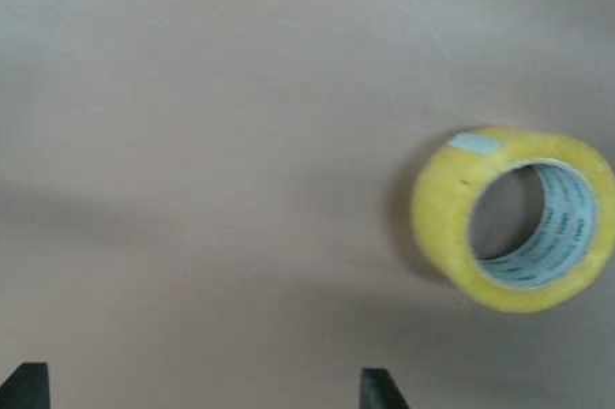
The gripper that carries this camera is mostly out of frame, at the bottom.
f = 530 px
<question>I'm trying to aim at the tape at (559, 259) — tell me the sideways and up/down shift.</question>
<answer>right by 214 mm / up by 7 mm</answer>
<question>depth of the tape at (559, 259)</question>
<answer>333 mm</answer>
